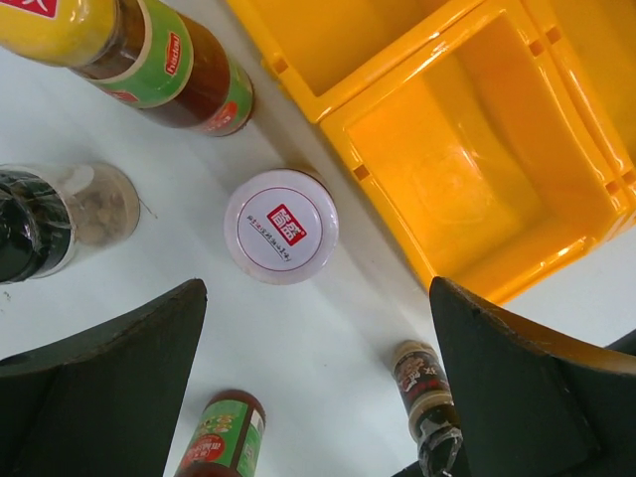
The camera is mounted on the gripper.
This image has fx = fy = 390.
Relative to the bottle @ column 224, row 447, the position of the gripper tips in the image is higher.
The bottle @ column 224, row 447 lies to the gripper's left.
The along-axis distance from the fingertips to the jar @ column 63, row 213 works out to 0.063 m.
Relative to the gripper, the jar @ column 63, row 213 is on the left.
